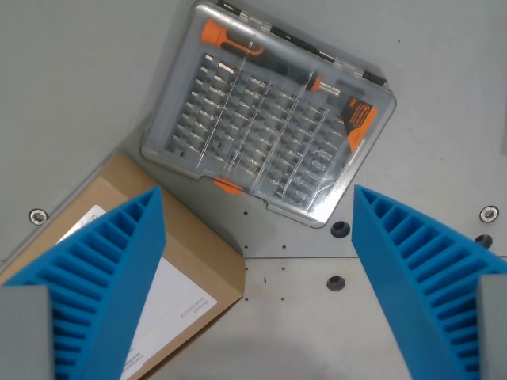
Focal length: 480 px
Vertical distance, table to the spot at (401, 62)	0 cm
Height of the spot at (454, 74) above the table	0 cm
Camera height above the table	39 cm
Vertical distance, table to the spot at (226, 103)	2 cm
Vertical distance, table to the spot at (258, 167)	2 cm
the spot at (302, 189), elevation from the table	2 cm
